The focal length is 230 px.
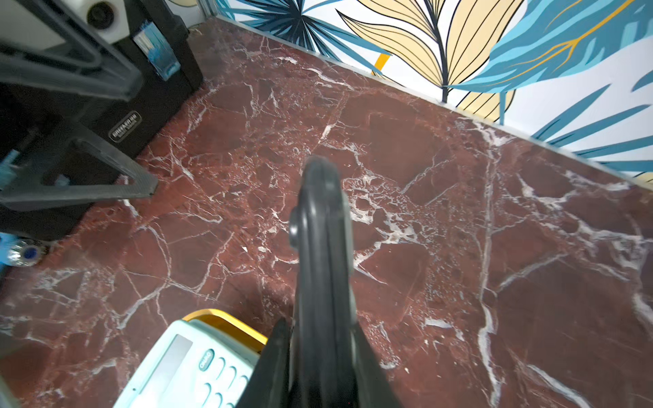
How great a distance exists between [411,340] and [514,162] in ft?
1.070

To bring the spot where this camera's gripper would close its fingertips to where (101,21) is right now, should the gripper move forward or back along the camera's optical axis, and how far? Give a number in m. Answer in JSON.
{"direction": "forward", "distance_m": 0.068}

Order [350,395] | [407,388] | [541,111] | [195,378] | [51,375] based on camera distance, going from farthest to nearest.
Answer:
[541,111], [51,375], [407,388], [195,378], [350,395]

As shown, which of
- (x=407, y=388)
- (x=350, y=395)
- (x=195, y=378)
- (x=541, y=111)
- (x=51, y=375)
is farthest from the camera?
(x=541, y=111)

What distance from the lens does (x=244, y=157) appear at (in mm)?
422

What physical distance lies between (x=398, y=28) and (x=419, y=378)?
0.519 m

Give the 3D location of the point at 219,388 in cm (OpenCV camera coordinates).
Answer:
(-9.4, 16.2, 21.2)

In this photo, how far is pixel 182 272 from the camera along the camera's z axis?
0.344 meters

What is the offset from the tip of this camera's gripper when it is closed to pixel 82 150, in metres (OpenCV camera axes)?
(-0.181, -0.086, 0.078)

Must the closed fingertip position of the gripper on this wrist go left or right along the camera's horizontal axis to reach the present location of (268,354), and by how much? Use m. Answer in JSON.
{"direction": "left", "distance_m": 0.017}

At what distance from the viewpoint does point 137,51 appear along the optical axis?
1.201 feet

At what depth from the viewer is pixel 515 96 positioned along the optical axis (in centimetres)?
40.0

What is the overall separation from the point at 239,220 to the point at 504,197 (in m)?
0.427

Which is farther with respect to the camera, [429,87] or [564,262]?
[429,87]

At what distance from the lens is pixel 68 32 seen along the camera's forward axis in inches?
3.70

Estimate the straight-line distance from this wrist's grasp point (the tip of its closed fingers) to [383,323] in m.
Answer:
0.245

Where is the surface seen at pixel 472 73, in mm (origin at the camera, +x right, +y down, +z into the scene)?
(272, -213, 411)

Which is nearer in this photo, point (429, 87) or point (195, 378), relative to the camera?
point (195, 378)

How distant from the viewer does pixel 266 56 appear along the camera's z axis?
1.761 ft

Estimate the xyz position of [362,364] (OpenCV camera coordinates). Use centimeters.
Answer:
(1.2, 4.6, 6.9)

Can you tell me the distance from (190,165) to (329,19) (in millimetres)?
395

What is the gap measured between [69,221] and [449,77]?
0.705m

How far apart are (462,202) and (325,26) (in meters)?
0.435

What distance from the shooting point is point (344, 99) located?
18.43 inches

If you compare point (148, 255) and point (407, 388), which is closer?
point (407, 388)

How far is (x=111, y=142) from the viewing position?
1.256 feet

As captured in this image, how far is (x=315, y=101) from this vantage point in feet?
1.542
